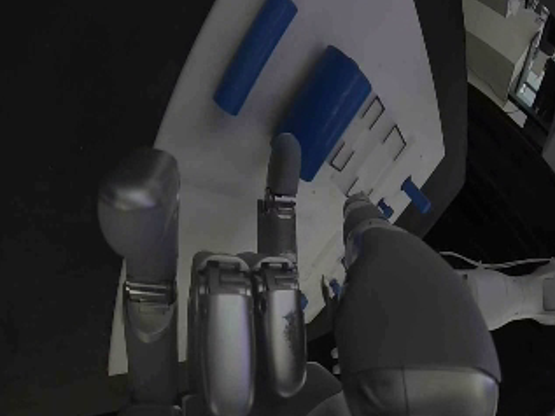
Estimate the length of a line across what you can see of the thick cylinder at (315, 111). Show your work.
True span ≈ 3.1 cm
Opposite edges: (294, 97), (344, 130)
Span in pixels = √((344 - 294)² + (130 - 97)²) = 60 px
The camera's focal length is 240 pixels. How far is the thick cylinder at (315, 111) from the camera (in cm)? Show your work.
Distance from the camera = focal length × true span / span in pixels = 240 × 3.1 / 60 = 12.4 cm
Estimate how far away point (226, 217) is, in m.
0.158
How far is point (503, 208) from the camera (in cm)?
102.3
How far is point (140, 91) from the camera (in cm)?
8.7
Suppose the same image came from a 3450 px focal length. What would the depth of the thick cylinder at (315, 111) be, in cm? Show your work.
Distance from the camera = focal length × true span / span in pixels = 3450 × 3.1 / 60 = 178.2 cm
